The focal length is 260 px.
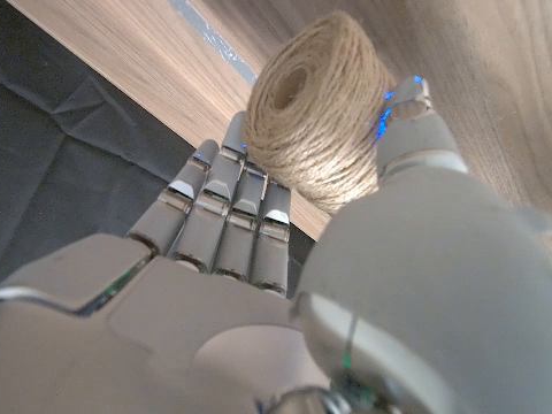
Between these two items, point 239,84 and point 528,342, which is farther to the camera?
point 239,84

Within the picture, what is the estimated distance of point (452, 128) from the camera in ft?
0.75

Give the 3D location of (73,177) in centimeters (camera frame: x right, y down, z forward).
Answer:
(-32.8, -4.4, 37.5)

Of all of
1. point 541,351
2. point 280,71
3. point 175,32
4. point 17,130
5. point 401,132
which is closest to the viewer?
point 541,351

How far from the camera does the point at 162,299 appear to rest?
0.204 ft

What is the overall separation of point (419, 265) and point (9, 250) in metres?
0.51

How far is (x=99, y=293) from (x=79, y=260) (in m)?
0.01

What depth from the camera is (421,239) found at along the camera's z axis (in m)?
0.06

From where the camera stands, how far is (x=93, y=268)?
0.06m

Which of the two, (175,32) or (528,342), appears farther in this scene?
(175,32)

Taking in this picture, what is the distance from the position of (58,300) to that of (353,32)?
0.12 m

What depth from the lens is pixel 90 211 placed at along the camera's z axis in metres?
0.39

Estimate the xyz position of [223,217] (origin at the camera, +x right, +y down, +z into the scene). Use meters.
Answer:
(-0.025, 0.005, 0.117)

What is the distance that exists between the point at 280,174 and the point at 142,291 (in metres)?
0.08

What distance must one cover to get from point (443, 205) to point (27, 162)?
0.50 meters

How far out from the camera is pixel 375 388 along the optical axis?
49 millimetres

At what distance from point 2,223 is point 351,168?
1.576 feet

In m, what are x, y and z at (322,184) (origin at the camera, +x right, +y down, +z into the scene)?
(0.020, -0.009, 0.121)

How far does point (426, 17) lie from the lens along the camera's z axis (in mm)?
167

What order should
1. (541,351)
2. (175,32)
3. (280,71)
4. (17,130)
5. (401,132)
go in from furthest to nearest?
(17,130)
(175,32)
(280,71)
(401,132)
(541,351)

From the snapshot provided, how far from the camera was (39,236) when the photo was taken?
1.147ft

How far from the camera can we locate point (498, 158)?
236mm

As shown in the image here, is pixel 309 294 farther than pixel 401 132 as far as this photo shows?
No
